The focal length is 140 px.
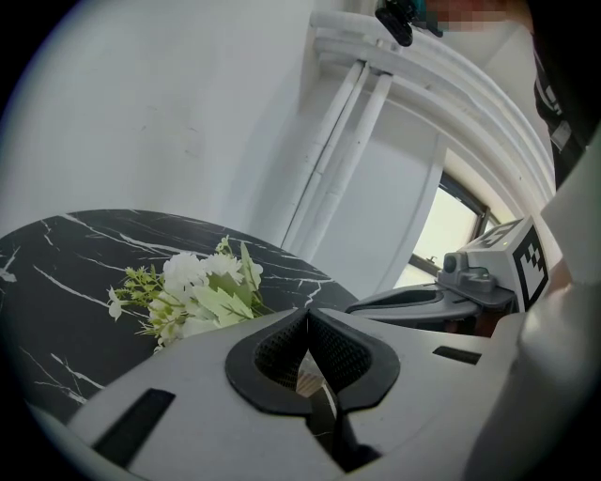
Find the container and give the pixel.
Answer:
[306, 380]

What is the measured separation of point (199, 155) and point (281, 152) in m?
0.59

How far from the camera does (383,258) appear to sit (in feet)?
2.85

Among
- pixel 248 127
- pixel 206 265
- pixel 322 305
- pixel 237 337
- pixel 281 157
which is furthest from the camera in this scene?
pixel 281 157

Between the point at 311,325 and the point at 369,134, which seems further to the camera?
the point at 369,134

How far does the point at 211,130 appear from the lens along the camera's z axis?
1.253ft

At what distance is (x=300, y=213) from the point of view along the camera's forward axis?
72.1cm

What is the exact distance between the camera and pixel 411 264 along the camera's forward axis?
1.09 meters

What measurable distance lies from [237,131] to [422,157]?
3.700 ft

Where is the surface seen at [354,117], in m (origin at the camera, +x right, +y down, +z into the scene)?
(0.294, -0.693, 0.628)

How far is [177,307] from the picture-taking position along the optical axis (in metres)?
0.09

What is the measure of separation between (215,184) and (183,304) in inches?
23.42

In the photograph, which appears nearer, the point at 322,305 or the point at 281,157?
the point at 322,305

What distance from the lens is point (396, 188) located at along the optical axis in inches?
31.03

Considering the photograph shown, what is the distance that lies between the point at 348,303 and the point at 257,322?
1.004 feet

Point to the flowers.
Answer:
[192,291]

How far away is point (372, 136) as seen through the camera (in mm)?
755

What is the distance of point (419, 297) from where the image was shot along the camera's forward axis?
113 millimetres

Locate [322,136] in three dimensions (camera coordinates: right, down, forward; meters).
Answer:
(0.103, -0.533, 0.631)
